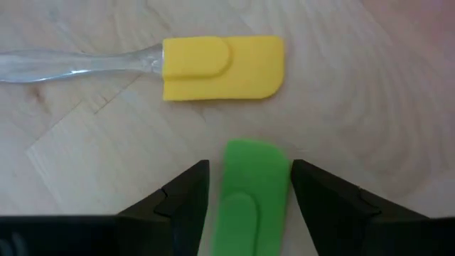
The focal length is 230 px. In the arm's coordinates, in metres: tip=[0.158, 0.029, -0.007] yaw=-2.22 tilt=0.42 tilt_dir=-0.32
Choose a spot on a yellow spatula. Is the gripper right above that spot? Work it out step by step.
Yellow spatula: pixel (222, 67)
Spot straight below the gripper: (251, 166)
Offset right in the picture ≈ -0.015 m
Offset up in the picture ≈ 0.049 m
Picture right, in the arm's axes = (cos(yaw), sin(yaw)) = (cos(-2.22), sin(-2.22)) = (-0.605, -0.797)
Picture up, in the arm's axes = (-sin(yaw), cos(yaw)) = (0.797, -0.605)
Move = offset right · picture right + offset up · picture up = -0.015 · (-0.605, -0.797) + 0.049 · (0.797, -0.605) = (0.048, -0.018) m
New position = tip + move = (0.158, 0.029) + (0.048, -0.018) = (0.206, 0.011) m
Distance to move = √(0.048² + (-0.018)²) = 0.051 m
Lined up (within 0.02 m)? 0.051 ≥ 0.02, so no
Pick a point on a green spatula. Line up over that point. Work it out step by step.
Green spatula: pixel (257, 188)
Spot straight below the gripper: (251, 166)
Offset right in the picture ≈ 0.003 m
Offset up in the picture ≈ -0.012 m
Picture right, in the arm's axes = (cos(yaw), sin(yaw)) = (cos(-2.22), sin(-2.22)) = (-0.605, -0.797)
Picture up, in the arm's axes = (-sin(yaw), cos(yaw)) = (0.797, -0.605)
Move = offset right · picture right + offset up · picture up = 0.003 · (-0.605, -0.797) + (-0.012) · (0.797, -0.605) = (-0.011, 0.005) m
New position = tip + move = (0.158, 0.029) + (-0.011, 0.005) = (0.147, 0.034) m
Distance to move = √((-0.011)² + 0.005²) = 0.012 m
Lined up before moving (within 0.02 m)? 0.012 < 0.02, so yes
